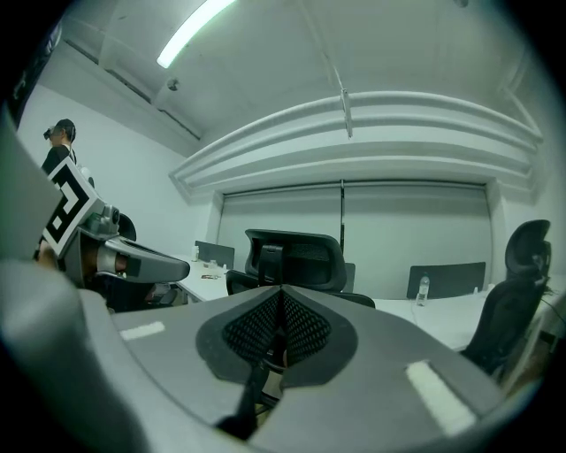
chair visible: Yes
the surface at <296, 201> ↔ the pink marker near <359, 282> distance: Not in this picture
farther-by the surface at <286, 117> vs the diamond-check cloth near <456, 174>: Not in this picture
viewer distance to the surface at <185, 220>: 2.07 metres
